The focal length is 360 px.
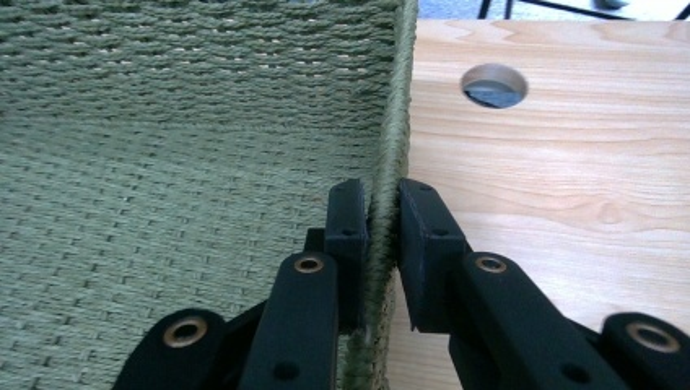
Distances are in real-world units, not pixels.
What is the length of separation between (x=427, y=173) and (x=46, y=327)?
0.805 feet

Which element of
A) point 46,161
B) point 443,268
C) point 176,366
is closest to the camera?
point 176,366

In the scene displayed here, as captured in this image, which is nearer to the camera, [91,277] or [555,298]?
[555,298]

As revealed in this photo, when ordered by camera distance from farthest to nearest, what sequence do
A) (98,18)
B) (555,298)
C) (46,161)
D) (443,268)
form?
(46,161) > (98,18) > (555,298) > (443,268)

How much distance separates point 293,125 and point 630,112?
0.772 ft

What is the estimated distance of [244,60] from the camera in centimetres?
21.4

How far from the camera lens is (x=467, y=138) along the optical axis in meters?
0.245

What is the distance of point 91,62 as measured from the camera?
9.26 inches

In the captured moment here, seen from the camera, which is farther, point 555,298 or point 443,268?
point 555,298

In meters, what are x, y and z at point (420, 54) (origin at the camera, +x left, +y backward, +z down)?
(-0.064, -0.295, -0.117)

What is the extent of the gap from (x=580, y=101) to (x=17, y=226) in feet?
1.323

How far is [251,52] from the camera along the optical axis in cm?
20.8

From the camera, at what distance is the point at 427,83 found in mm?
277

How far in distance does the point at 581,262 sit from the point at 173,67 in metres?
0.271

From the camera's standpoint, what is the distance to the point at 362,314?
3.15 inches

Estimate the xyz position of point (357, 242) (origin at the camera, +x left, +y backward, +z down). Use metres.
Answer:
(-0.003, -0.078, 0.011)

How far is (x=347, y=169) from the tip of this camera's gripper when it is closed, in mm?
131

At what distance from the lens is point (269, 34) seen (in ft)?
0.646

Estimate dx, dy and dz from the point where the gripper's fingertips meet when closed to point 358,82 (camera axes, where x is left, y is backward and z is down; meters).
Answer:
(0.000, -0.102, -0.075)

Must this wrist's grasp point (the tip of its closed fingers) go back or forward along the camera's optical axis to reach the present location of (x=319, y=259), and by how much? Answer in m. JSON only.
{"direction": "back", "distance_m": 0.038}

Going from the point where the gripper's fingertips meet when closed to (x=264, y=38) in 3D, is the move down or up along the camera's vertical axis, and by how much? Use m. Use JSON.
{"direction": "up", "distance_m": 0.095}

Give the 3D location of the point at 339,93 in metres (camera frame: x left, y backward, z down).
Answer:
(0.003, -0.224, -0.064)

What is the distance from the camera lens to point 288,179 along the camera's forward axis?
241mm

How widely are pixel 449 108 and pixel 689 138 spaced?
151 mm

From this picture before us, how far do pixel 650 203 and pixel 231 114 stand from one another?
27.3cm

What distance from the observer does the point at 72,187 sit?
0.253 metres

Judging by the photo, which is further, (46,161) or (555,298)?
(46,161)
